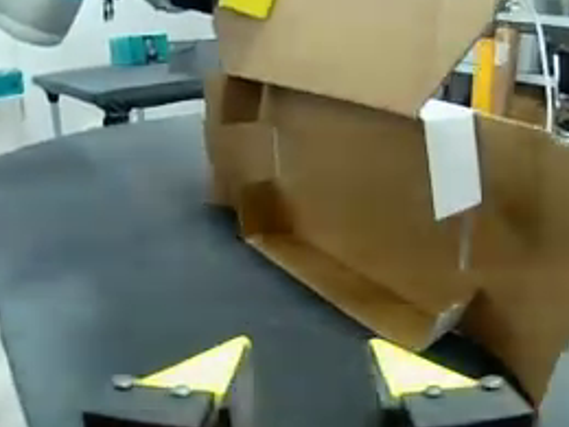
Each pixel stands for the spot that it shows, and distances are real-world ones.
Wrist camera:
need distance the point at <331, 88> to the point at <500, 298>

14.5 centimeters

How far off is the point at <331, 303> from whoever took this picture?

30.6 centimeters

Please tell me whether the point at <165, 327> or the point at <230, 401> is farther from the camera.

the point at <165, 327>

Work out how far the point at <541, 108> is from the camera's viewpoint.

231.3 centimeters

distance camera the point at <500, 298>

22.5 centimeters

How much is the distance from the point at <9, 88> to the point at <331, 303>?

274.7 centimeters

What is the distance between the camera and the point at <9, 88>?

232.8 centimeters

